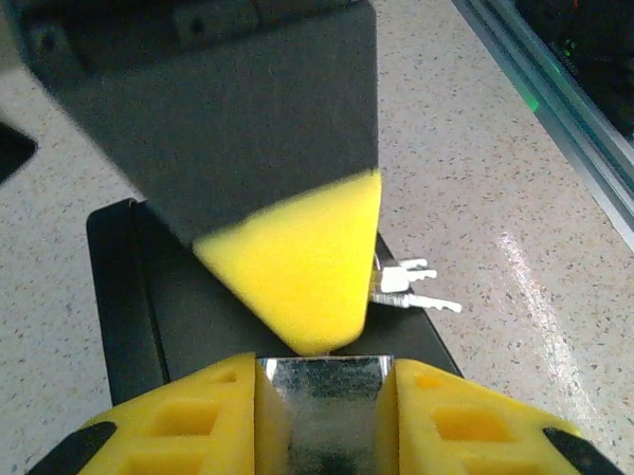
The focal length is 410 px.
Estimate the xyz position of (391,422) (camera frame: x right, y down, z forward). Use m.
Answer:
(0.014, 0.035, 0.079)

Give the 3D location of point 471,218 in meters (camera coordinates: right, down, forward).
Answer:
(0.121, -0.015, 0.319)

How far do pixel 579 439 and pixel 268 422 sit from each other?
0.176 ft

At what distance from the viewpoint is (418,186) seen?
33.9 centimetres

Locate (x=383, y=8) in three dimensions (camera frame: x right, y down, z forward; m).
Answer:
(0.075, -0.257, 0.456)

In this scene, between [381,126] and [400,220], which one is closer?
[400,220]

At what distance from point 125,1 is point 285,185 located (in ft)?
0.147

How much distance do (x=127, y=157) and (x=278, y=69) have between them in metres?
0.029

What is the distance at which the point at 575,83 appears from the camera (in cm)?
37.4

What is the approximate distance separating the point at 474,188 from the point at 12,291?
385 mm

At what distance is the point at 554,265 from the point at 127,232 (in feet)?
0.930

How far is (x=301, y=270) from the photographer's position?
75 mm

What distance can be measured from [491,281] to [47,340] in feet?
1.090

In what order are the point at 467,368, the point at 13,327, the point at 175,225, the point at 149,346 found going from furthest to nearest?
the point at 13,327, the point at 467,368, the point at 149,346, the point at 175,225

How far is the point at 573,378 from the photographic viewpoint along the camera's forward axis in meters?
0.257

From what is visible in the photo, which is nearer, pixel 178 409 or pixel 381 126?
pixel 178 409

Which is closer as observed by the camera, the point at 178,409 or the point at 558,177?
the point at 178,409

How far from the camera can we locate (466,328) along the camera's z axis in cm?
28.0

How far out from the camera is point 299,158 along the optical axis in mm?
71

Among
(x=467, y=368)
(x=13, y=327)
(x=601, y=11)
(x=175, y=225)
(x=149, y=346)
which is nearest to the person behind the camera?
(x=175, y=225)

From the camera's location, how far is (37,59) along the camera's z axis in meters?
0.068

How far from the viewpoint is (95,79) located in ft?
0.214

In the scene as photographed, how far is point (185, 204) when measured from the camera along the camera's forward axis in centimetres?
6.7
